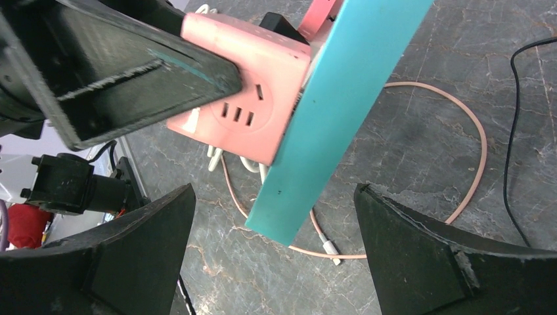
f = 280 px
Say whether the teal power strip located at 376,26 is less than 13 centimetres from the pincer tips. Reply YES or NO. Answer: YES
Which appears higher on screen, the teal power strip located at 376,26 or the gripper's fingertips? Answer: the teal power strip located at 376,26
